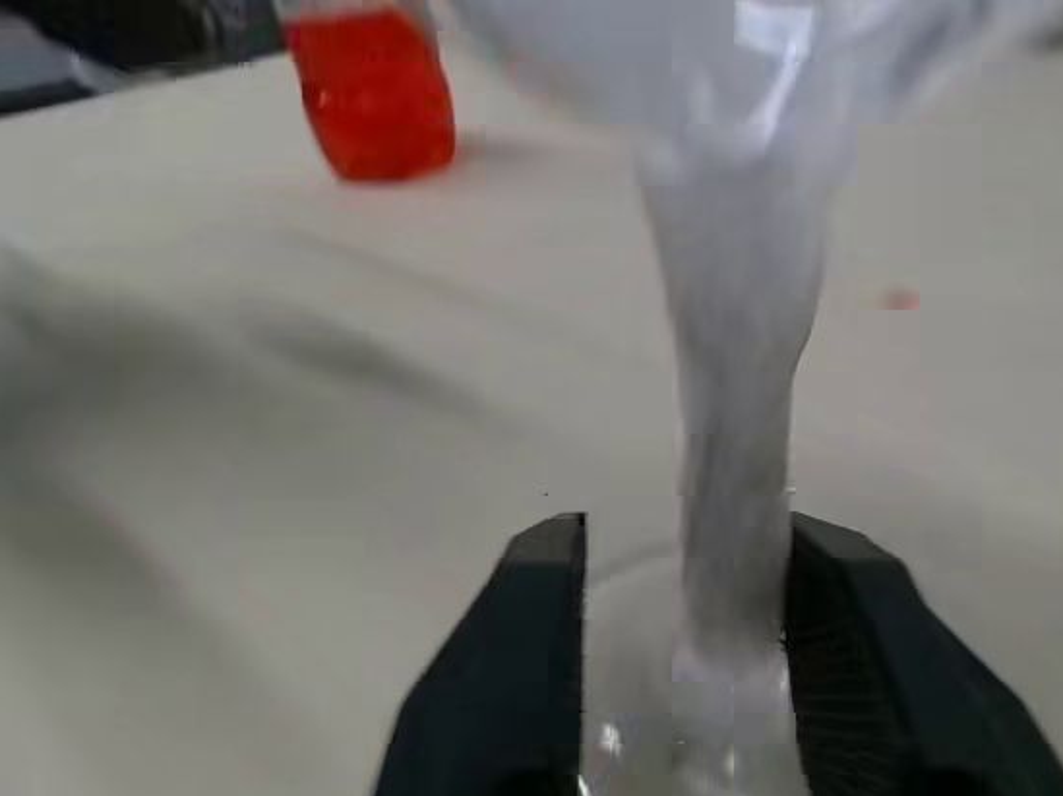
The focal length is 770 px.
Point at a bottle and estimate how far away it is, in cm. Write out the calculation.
Location: (374, 91)
Opposite edges: (303, 99), (440, 64)
Apparent size = √((440 - 303)² + (99 - 64)²) = 141 px
True size ≈ 6.3 cm
Depth = focal length × true size / apparent size = 770 × 6.3 / 141 = 34.4 cm
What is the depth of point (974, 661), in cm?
6.7
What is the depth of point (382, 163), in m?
0.35
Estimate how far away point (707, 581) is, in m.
0.09
